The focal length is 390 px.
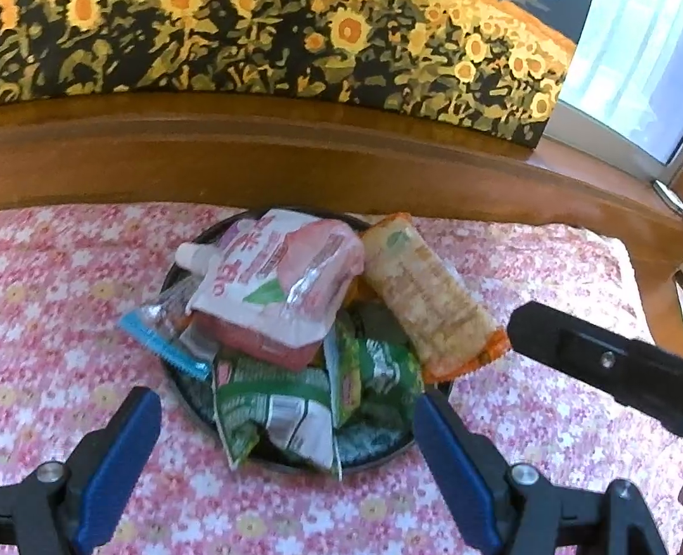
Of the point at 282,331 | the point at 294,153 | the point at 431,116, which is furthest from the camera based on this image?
the point at 431,116

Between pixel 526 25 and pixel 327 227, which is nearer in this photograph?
pixel 327 227

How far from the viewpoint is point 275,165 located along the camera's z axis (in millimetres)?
238

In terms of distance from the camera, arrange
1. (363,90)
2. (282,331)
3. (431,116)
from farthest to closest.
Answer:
(431,116), (363,90), (282,331)

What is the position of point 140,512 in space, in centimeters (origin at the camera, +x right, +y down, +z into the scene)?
(-8.6, 10.7, 13.3)

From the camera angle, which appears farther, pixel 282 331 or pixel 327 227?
pixel 327 227

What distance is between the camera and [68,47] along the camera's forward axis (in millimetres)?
167

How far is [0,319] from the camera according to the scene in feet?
0.527

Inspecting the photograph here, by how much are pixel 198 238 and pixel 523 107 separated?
0.975 feet

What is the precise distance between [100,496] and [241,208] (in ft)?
0.699

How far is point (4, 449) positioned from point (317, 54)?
30.1 cm

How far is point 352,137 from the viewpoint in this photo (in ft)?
0.807

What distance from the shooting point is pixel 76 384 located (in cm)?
15.9

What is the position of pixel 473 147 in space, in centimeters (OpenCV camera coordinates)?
(10.9, -10.4, 28.9)

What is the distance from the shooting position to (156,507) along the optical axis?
13.8cm

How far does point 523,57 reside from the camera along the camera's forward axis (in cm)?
26.5

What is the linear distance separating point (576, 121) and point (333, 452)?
1.541 feet

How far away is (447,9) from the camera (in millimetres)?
225

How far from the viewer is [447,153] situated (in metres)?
0.276

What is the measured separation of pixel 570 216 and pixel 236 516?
0.406m

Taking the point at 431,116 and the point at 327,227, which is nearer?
the point at 327,227

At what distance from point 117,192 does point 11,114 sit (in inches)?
3.93

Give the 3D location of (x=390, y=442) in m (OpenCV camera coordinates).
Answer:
(0.027, 0.085, 0.188)
